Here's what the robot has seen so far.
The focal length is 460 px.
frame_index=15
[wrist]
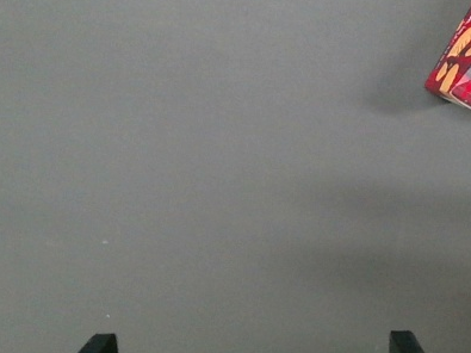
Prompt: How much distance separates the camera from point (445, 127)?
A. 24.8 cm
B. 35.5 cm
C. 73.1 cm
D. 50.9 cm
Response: D

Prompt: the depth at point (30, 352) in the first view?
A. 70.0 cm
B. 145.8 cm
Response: A

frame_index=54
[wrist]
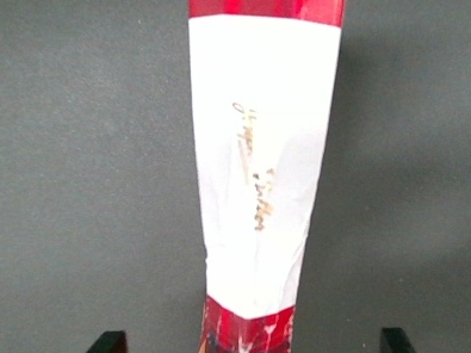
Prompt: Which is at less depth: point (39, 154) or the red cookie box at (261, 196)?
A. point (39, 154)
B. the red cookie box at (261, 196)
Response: B

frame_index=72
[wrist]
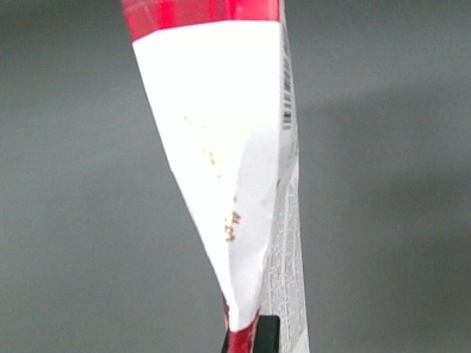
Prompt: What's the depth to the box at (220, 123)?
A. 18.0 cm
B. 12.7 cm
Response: B

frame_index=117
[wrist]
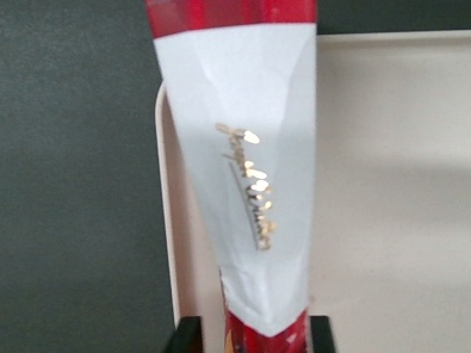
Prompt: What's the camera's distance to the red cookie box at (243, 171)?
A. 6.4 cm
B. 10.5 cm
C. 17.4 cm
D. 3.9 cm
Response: B

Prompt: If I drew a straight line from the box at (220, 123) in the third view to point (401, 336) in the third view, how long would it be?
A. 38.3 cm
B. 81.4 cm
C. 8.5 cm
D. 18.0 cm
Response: A

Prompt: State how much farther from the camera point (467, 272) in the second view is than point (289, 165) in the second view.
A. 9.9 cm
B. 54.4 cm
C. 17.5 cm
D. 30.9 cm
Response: A

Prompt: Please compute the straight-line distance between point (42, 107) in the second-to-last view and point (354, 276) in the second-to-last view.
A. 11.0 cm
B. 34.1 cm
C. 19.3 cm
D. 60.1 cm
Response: B

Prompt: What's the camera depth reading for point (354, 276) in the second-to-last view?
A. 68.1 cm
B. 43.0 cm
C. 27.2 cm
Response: B

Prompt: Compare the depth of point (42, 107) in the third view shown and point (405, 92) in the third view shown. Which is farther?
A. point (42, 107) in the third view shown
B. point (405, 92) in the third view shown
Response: A

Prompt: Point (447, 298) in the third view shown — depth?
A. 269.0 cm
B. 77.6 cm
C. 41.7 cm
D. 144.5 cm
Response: C

